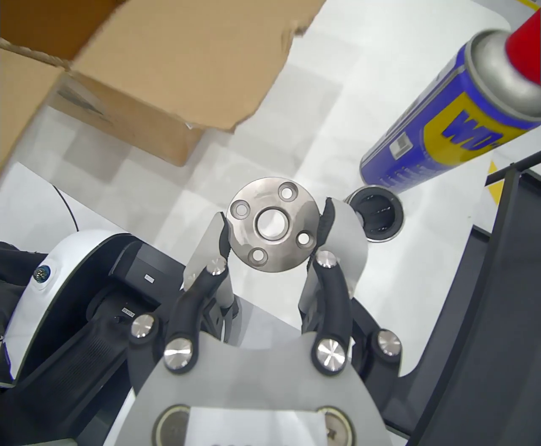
* **camera depth of the spray can at (444, 135):** 12.6 cm
* **straight-line distance the point at (397, 352) to the spray can at (444, 135):** 14.1 cm
* **the point at (252, 41) depth (from camera):** 10.6 cm
* **depth reading for the point at (365, 143):** 25.6 cm
* **the point at (282, 77) range from camera:** 28.3 cm
* **farther one between the point at (397, 352) and the point at (448, 125):** The point at (448, 125)
